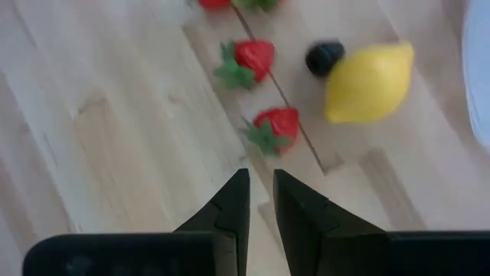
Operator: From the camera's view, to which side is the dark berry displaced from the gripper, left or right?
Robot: Right.
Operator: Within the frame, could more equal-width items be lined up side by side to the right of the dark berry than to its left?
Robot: No.
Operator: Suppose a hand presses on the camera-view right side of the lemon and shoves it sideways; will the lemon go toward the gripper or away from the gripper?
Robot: Toward the gripper.
